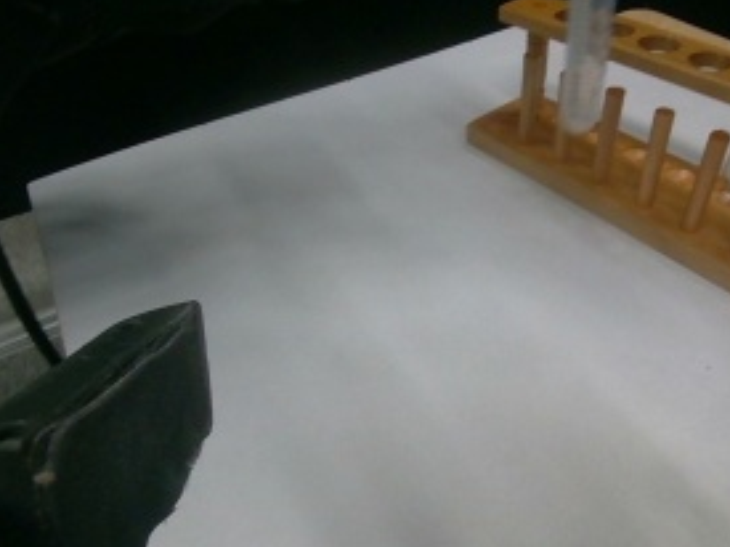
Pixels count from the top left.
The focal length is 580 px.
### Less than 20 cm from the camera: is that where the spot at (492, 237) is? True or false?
False

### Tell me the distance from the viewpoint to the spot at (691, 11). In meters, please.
1.378

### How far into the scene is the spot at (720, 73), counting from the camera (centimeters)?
27.1

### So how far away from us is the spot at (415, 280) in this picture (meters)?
0.316

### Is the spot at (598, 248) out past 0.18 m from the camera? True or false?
True

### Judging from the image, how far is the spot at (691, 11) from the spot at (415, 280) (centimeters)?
148.1

